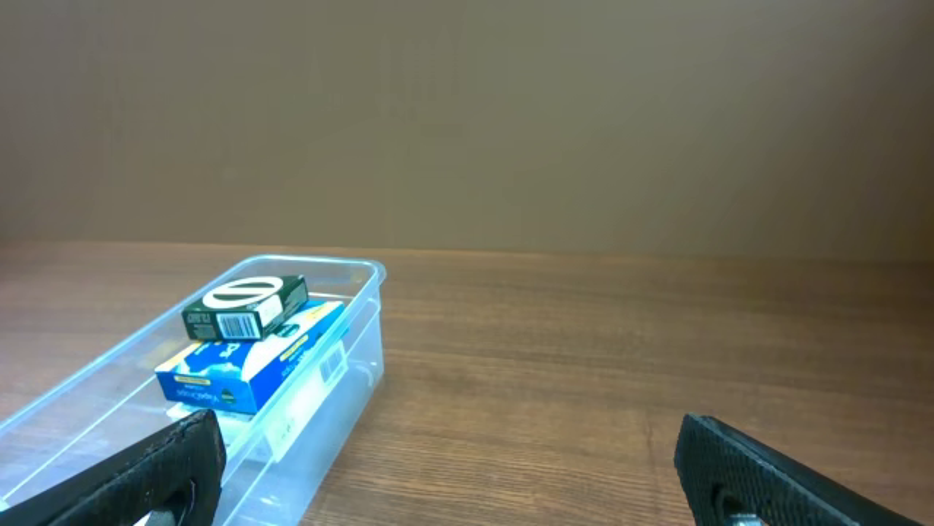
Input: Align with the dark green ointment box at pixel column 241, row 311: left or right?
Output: Pretty sure it's left.
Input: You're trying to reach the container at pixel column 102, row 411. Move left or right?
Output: The answer is left.
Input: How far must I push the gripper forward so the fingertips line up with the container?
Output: Around 14.9 cm to go.
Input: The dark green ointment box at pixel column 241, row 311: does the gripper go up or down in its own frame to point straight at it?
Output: It's down.
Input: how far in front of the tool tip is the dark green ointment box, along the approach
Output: 21.1 cm.
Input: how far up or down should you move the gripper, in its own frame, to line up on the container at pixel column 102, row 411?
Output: Shift 13.1 cm down.
